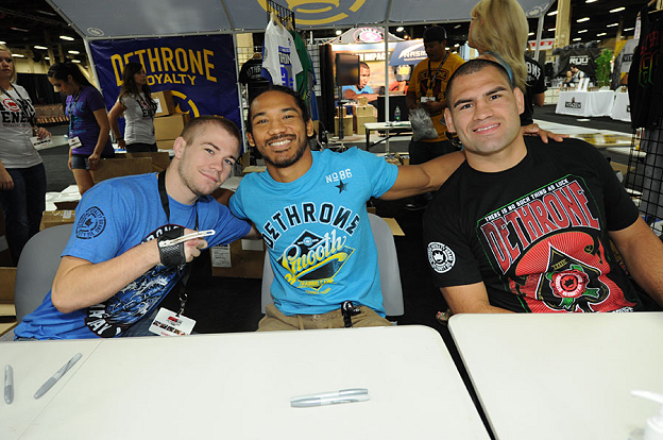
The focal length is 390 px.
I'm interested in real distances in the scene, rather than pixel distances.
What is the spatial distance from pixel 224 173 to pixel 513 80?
149 cm

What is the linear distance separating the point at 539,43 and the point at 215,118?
5000 mm

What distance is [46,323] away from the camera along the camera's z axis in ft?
4.46

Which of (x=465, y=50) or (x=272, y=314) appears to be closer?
(x=272, y=314)

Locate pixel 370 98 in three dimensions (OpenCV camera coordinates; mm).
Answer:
(1357, -4295, 13848)

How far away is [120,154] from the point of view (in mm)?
4479

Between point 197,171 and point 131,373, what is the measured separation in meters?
0.78

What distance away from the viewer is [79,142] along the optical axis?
340 cm

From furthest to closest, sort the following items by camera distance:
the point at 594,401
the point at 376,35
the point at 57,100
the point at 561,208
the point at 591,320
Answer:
the point at 57,100 → the point at 376,35 → the point at 561,208 → the point at 591,320 → the point at 594,401

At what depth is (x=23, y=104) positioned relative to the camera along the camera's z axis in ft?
9.58

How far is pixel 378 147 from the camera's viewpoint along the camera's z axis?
10258 millimetres

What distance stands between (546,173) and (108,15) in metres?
5.25

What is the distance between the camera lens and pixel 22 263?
142 centimetres

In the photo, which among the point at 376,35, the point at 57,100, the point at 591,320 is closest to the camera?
the point at 591,320

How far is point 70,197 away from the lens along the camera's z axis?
529 centimetres

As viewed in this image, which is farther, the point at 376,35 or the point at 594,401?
the point at 376,35

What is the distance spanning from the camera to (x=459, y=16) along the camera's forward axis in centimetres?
503

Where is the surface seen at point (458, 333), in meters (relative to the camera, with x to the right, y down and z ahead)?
(0.32, 0.29, 1.03)

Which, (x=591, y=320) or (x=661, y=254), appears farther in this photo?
(x=661, y=254)

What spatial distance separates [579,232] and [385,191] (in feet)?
2.34

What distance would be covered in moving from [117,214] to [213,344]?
65cm

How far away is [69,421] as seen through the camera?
787 mm

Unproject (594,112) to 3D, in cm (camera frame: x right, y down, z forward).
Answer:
(871, -359, 1323)
